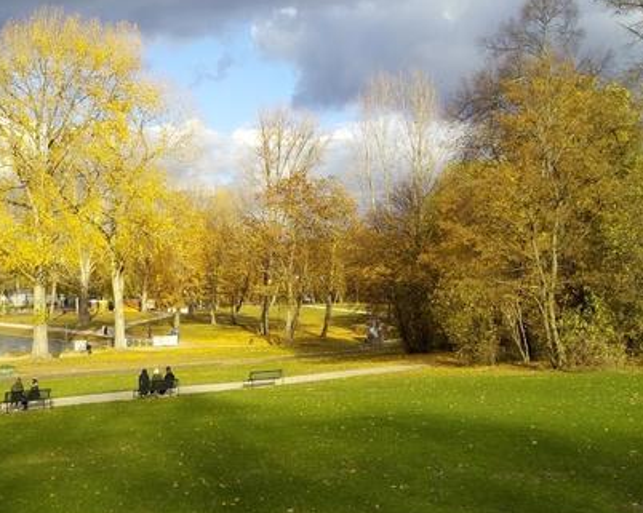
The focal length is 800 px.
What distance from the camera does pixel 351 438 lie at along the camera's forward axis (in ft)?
57.2

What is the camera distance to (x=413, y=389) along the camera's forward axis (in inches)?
1046

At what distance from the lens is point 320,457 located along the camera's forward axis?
15.6 m

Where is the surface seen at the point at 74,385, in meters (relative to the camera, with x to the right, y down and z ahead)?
(-9.29, 4.88, 29.84)

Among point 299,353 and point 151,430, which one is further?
point 299,353

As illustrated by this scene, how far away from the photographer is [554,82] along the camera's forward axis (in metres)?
31.3

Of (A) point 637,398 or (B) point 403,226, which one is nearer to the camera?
(A) point 637,398

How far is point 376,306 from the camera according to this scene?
49.1 meters

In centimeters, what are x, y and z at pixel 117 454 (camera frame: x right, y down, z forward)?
(-423, 410, 1662)

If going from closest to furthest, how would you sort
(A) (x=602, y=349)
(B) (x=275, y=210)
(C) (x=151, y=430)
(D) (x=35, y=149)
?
1. (C) (x=151, y=430)
2. (A) (x=602, y=349)
3. (D) (x=35, y=149)
4. (B) (x=275, y=210)

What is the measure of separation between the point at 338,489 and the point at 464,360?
955 inches

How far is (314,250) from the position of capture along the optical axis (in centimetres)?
5626

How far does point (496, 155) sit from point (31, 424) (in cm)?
2368

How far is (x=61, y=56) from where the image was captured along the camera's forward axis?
41.5m

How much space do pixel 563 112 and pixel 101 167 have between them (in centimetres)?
2516

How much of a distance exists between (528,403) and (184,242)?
33.0 meters

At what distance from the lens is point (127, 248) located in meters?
47.7

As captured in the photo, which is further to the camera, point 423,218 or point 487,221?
point 423,218

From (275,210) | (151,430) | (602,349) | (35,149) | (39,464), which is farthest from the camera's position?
(275,210)

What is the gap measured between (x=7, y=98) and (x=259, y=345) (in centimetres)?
2336

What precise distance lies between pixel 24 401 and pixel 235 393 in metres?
6.64

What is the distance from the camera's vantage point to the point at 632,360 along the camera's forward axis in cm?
3345

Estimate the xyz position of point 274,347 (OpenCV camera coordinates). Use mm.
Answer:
(-3123, 5861, 52581)
